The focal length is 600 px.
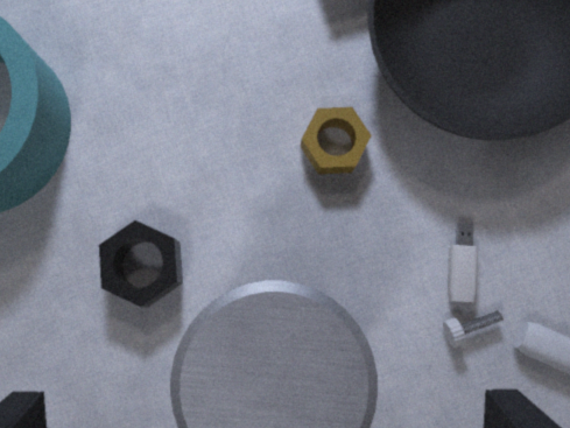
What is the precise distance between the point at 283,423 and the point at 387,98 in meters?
0.200

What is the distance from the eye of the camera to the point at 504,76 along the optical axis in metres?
0.339

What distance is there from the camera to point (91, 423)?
310mm

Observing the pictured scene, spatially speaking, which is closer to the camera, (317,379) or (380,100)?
(317,379)

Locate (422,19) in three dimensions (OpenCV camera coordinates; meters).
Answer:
(0.077, -0.109, 0.343)

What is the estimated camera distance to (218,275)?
32.3 cm

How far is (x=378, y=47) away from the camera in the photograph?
305 millimetres

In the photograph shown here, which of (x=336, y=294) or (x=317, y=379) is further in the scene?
(x=336, y=294)

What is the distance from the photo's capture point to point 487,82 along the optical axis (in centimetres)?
33.8

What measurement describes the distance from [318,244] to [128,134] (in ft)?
0.398

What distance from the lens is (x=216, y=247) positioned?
0.325 metres

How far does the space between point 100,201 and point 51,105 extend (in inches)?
2.20

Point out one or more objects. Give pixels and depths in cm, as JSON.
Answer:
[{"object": "bolt", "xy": [461, 330], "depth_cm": 30.7}, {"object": "bowl", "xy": [493, 37], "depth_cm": 34.2}, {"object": "can", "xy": [274, 386], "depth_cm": 20.8}, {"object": "plug", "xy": [463, 266], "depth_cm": 31.7}, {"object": "nut", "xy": [115, 264], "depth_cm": 30.7}]

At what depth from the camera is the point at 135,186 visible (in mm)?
329

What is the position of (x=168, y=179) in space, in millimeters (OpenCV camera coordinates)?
(-64, -19, 330)

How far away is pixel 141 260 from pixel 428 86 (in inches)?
7.24

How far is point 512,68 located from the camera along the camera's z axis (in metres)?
0.340
